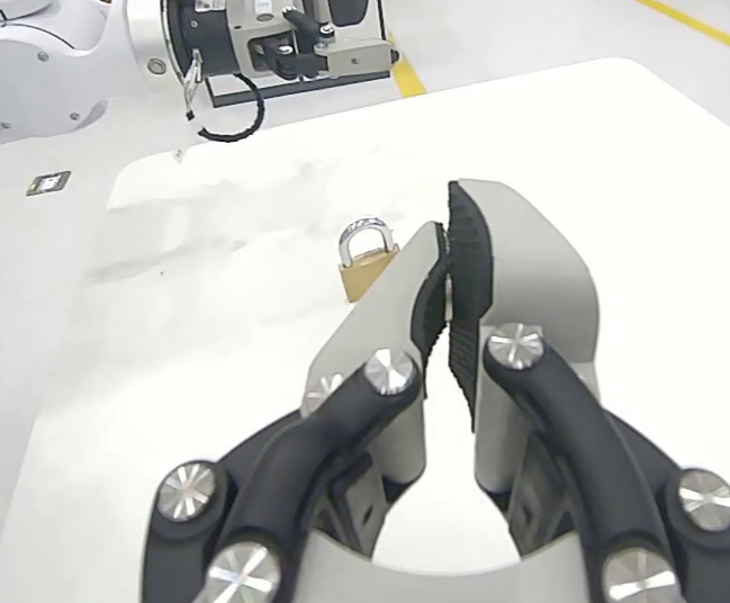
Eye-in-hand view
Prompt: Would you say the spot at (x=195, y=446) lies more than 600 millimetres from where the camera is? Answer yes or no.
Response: no

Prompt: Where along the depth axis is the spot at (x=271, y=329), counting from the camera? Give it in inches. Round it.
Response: 15 inches

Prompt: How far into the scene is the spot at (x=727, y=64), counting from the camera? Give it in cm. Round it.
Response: 192 centimetres

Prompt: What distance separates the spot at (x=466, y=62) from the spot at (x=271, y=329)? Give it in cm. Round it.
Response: 222 centimetres

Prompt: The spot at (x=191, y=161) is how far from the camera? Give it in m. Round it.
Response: 0.59 metres

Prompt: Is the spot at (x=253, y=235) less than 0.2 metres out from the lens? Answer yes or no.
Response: no

